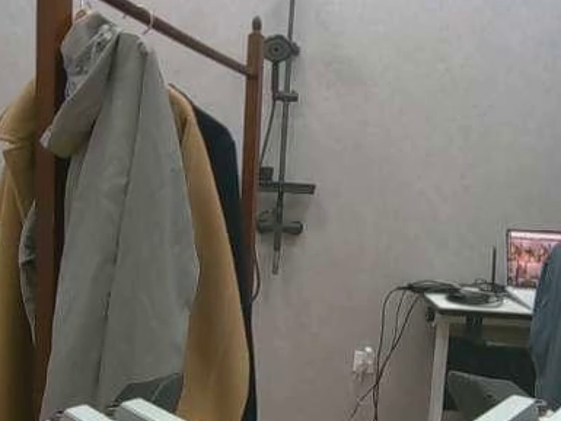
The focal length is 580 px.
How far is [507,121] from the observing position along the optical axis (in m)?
2.38

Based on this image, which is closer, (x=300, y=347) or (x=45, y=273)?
(x=45, y=273)

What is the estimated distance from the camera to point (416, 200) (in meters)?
2.41

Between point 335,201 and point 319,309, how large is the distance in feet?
1.52

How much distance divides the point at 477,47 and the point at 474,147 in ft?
1.33

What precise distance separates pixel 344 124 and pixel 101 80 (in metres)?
1.72

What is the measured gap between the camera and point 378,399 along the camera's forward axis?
2.42 m

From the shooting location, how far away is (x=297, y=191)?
2321mm

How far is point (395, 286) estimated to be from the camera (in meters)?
2.42

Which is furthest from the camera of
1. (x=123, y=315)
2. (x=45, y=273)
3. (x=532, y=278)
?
(x=532, y=278)

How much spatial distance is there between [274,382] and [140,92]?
1.92m

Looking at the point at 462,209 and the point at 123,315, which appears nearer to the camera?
the point at 123,315

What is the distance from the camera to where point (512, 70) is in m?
2.38

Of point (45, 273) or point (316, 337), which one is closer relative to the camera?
point (45, 273)

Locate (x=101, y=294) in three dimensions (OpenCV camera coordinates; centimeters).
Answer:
(-23.0, 11.0, 73.6)

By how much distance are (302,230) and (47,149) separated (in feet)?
5.48

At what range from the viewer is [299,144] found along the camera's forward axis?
2425 millimetres

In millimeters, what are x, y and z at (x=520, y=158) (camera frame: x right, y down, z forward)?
(997, -215, 2383)

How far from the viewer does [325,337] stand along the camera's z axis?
95.99 inches

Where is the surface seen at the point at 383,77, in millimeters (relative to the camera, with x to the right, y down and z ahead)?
(426, -542, 2402)

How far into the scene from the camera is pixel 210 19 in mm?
2430

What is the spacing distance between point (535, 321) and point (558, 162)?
95.3cm

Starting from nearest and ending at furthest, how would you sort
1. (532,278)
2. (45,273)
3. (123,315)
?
(123,315), (45,273), (532,278)
